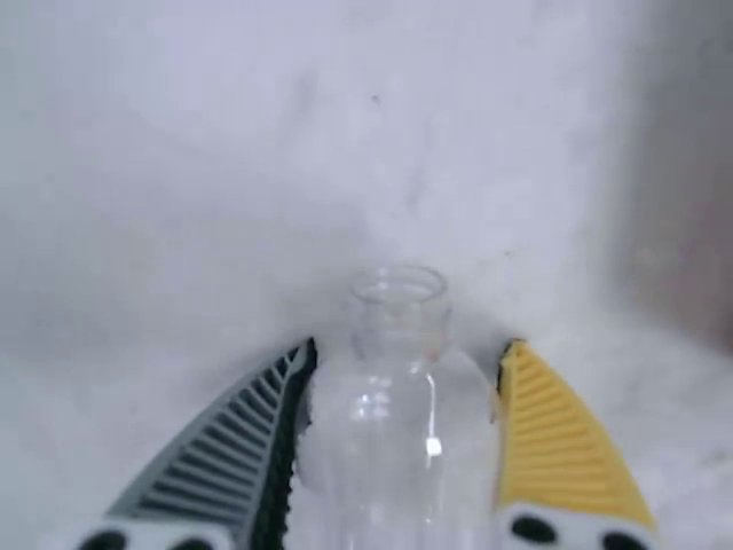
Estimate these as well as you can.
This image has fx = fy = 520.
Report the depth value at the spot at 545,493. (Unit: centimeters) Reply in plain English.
Looks like 10.0 centimeters.
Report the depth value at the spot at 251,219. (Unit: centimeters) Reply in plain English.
Looks like 11.0 centimeters.
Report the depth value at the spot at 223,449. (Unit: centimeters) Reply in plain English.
Looks like 11.1 centimeters.
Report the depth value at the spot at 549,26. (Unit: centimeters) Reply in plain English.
Looks like 9.6 centimeters.
